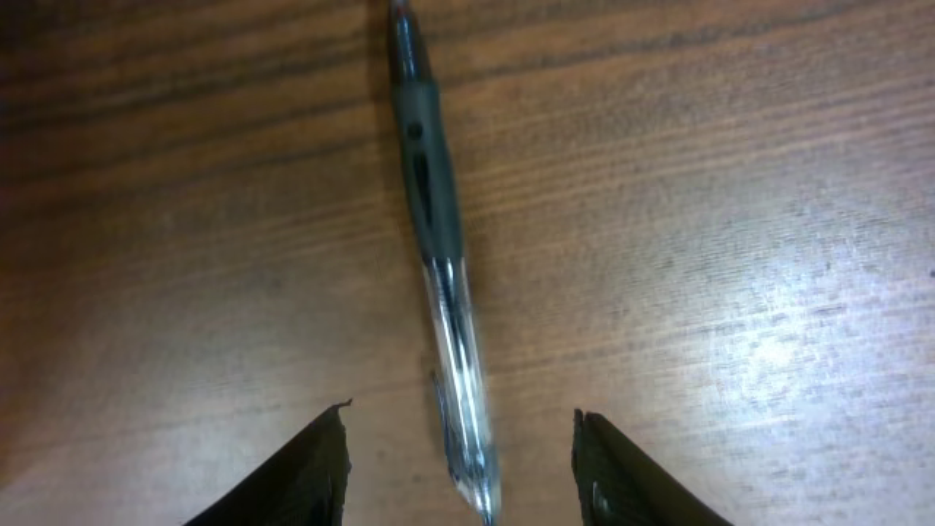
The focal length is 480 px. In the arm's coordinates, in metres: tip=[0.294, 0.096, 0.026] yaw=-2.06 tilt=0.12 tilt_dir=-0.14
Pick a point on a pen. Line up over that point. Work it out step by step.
Pen: at (472, 468)
Where the gripper would land: (468, 355)
Offset right in the picture ≈ 0.002 m
Offset up in the picture ≈ -0.035 m
Picture right, in the arm's axes = (cos(yaw), sin(yaw)) = (cos(-2.06), sin(-2.06)) = (-0.470, -0.883)
Picture up, in the arm's axes = (-sin(yaw), cos(yaw)) = (0.883, -0.470)
Move = offset right * picture right + offset up * picture up = 0.002 * (-0.470, -0.883) + (-0.035) * (0.883, -0.470) = (-0.032, 0.015) m
Target = tip + move = (0.294, 0.096) + (-0.032, 0.015) = (0.262, 0.111) m
Distance to move = sqrt((-0.032)^2 + 0.015^2) = 0.035 m
Already lined up (within 0.02 m)? 0.035 >= 0.02, so no
